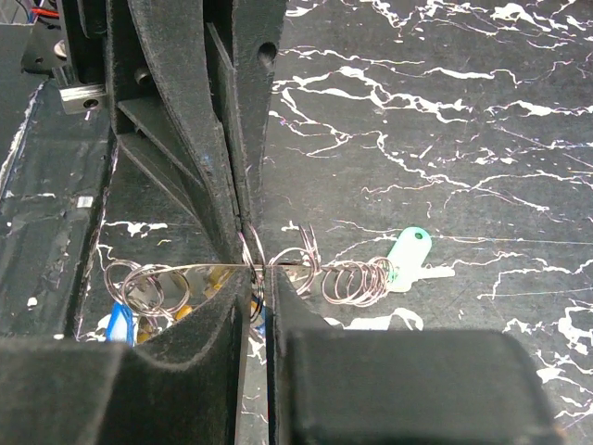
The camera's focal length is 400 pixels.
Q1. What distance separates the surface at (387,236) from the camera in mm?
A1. 286 millimetres.

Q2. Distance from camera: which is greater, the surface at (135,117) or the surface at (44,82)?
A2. The surface at (44,82).

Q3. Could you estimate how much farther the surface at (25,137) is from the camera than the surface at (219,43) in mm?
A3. 166 millimetres.

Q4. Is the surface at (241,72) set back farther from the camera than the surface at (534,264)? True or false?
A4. False.

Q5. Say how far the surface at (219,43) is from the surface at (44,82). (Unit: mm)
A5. 266 millimetres.

